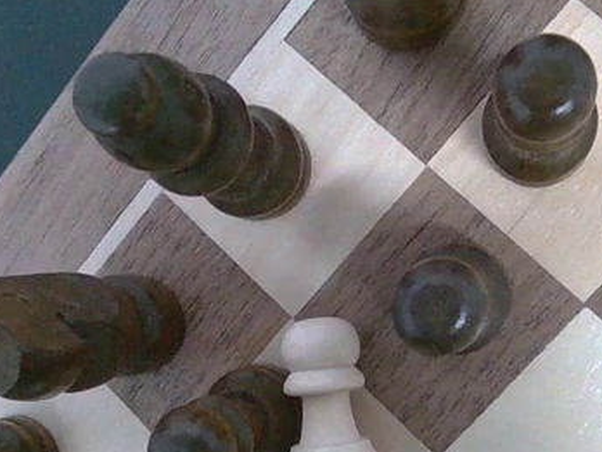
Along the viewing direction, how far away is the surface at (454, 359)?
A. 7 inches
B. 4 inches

B. 4 inches

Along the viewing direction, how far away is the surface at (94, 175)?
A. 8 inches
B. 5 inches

B. 5 inches

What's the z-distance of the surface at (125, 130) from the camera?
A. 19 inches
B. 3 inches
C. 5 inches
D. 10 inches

B. 3 inches

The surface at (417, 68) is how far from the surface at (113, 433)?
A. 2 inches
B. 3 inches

B. 3 inches

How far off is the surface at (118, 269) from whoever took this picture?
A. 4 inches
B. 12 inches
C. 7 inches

A. 4 inches

